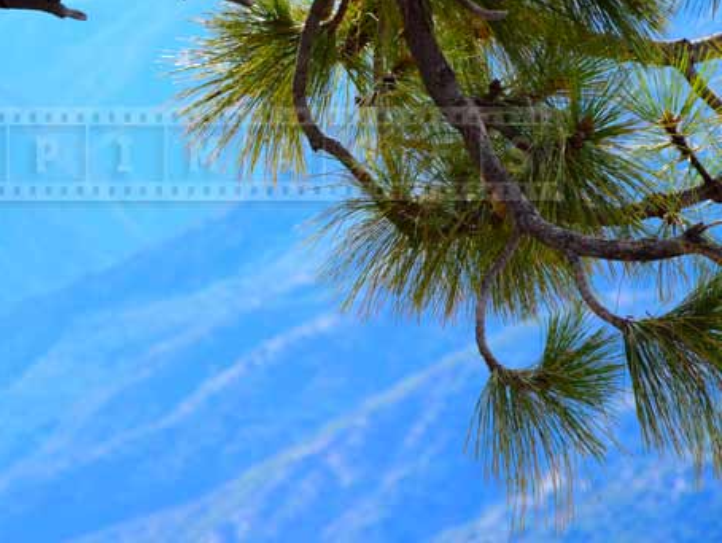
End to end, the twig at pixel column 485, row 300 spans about 0.19 metres.
